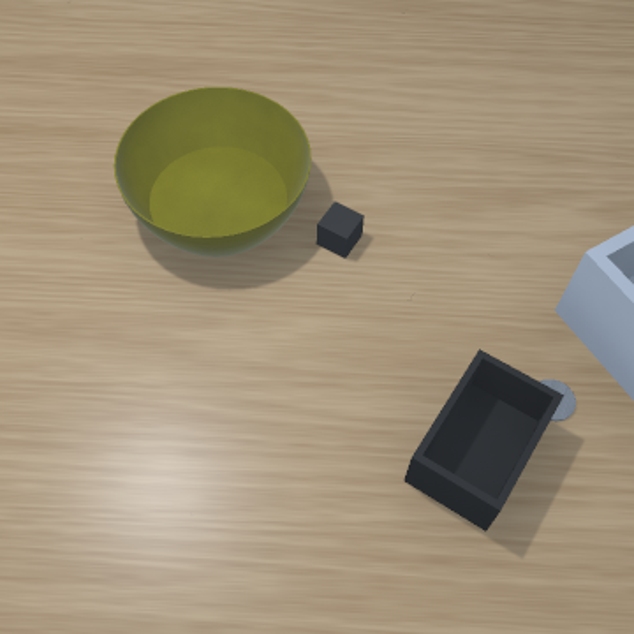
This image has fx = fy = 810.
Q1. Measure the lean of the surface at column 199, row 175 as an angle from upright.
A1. 90 degrees.

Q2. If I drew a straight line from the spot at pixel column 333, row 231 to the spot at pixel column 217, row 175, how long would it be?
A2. 4 inches.

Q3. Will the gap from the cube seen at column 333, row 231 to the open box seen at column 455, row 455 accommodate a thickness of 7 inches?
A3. Nope.

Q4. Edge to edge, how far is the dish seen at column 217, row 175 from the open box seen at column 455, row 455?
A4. 5 inches.

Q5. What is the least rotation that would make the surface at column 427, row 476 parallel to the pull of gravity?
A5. 1 degree.

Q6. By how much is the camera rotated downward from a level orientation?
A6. 59 degrees.

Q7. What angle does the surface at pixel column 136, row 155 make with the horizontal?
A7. 71 degrees.

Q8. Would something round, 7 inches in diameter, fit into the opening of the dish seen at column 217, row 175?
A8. Nope.

